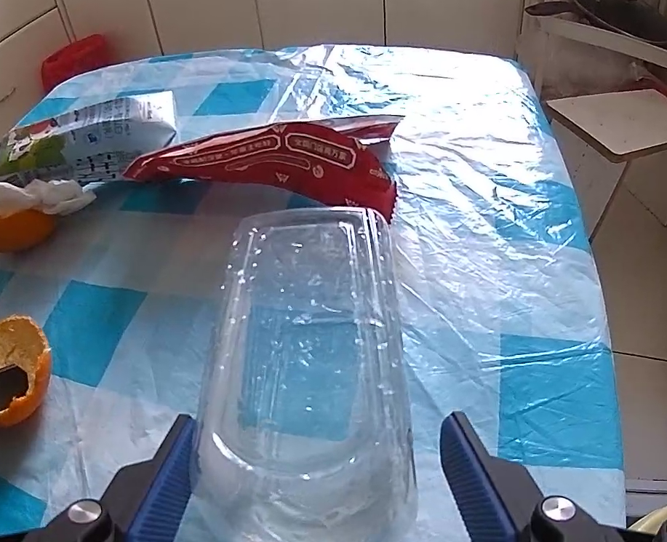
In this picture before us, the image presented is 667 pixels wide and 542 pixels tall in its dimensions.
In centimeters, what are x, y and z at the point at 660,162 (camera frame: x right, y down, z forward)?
(69.2, -24.8, 74.6)

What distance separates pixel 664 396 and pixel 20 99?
180.4cm

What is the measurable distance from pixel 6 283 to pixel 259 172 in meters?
0.17

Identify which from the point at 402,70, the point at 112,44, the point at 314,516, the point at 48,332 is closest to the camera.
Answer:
the point at 314,516

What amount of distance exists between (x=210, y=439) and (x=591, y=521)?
0.09 m

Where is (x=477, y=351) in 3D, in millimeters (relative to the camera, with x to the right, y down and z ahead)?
(57, 31, 169)

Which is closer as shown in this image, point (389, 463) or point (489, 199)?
point (389, 463)

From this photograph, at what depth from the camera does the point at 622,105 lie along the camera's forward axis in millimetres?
642

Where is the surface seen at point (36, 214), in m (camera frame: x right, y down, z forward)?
(-0.173, -0.037, 0.220)

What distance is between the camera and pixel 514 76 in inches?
13.10

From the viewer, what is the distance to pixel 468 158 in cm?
25.6

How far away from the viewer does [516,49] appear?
3.375 feet

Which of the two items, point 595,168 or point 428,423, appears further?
point 595,168

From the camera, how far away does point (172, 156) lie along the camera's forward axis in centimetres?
20.7

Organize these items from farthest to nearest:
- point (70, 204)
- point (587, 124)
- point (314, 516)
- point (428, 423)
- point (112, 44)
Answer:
1. point (112, 44)
2. point (587, 124)
3. point (70, 204)
4. point (428, 423)
5. point (314, 516)

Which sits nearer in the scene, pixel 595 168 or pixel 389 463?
pixel 389 463

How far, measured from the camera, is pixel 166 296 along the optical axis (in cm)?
20.3

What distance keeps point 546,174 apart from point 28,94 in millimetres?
1535

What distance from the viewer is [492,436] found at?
145mm

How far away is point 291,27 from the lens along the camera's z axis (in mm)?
1154

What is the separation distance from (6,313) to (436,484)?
0.781 ft

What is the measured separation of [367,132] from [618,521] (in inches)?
8.95

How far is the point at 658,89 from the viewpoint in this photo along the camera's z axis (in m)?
0.74
